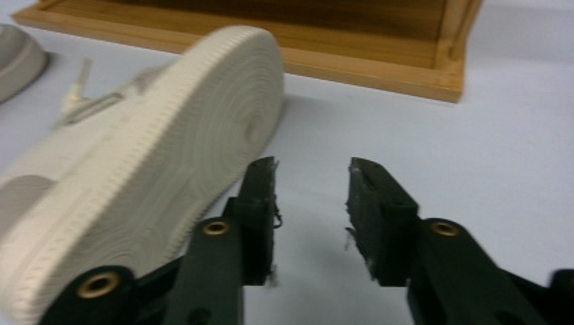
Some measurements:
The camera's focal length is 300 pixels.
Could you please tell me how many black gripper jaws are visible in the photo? There are two black gripper jaws visible.
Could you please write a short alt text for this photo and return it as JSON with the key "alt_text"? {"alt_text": "A robot gripper's open black jaws above a white surface, with pale shoes and a wooden object nearby"}
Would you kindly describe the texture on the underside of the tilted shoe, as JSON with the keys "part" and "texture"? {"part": "underside of the shoe", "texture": "fine curved ridges, forming concentric rings near one end"}
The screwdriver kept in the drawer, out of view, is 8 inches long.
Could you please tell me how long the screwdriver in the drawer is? 8 inches long
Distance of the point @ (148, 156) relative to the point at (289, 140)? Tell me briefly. Close to 9.7 centimeters.
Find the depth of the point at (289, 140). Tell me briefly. 18.9 centimeters or so.
